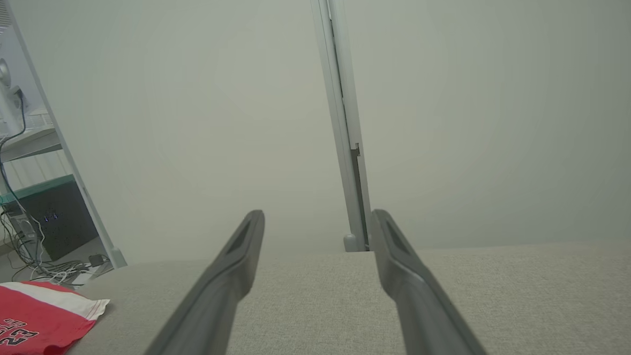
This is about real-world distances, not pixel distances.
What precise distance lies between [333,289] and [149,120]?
0.77 meters

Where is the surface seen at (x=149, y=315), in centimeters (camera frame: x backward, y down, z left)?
(-36.4, 20.0, 24.1)

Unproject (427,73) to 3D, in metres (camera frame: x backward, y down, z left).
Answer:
(-0.598, -0.231, -0.249)

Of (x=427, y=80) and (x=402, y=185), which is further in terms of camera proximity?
(x=402, y=185)

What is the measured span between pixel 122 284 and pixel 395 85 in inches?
27.74

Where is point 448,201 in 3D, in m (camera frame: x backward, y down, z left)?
(-0.664, 0.060, -0.336)

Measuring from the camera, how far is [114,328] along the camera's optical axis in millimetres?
347

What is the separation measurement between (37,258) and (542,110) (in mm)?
2357

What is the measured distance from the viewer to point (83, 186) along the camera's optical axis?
0.95m

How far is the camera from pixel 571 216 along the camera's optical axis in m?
0.60

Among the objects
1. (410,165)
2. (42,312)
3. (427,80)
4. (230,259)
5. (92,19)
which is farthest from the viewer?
(92,19)

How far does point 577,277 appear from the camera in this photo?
296mm

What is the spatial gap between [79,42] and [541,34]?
3.906 ft

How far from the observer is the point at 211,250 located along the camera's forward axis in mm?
900

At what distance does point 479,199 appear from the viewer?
645 millimetres

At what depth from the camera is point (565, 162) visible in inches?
22.64

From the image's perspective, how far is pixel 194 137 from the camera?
2.582 ft

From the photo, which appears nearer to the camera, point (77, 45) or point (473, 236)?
point (473, 236)

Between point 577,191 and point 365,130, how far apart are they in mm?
503

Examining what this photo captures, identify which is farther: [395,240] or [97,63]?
[97,63]

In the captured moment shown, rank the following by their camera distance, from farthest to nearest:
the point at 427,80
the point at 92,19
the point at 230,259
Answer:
the point at 92,19, the point at 427,80, the point at 230,259

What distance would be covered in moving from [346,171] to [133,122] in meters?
0.68

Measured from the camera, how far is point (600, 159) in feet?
1.82
